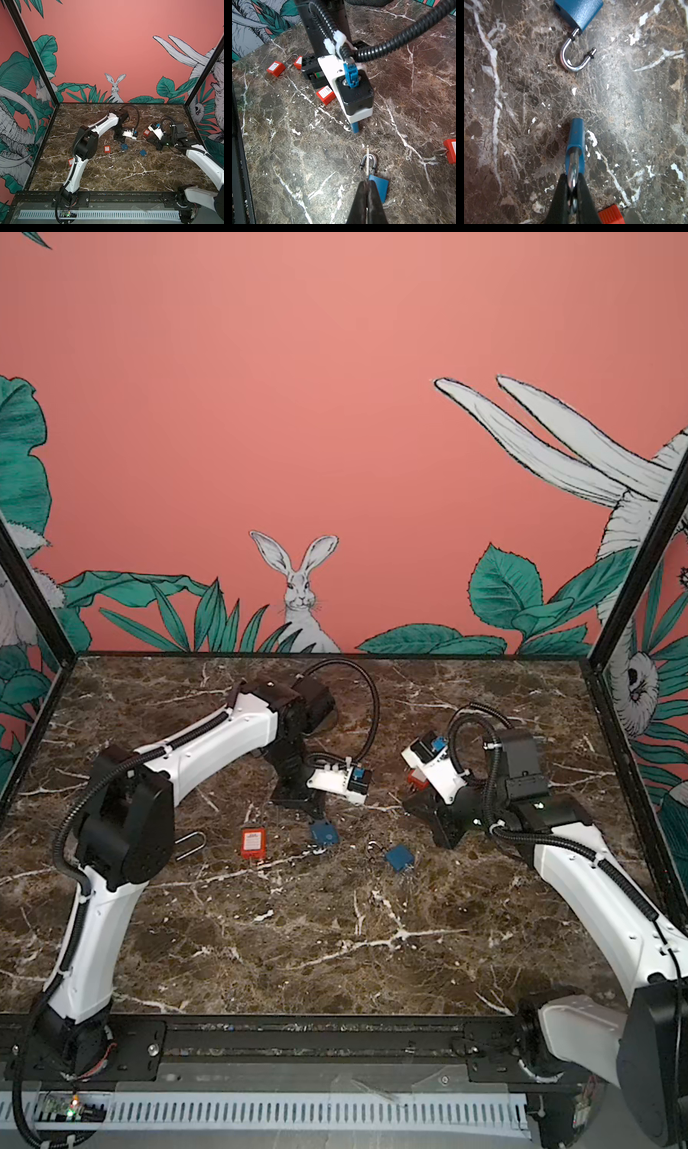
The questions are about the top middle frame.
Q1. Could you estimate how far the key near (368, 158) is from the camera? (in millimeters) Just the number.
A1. 249

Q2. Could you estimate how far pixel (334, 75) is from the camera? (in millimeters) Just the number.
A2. 132

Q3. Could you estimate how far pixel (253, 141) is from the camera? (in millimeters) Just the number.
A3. 384

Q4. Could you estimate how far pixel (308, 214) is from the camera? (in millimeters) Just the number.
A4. 252

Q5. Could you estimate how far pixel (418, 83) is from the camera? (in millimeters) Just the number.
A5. 290

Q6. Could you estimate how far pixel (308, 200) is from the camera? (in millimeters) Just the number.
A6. 264

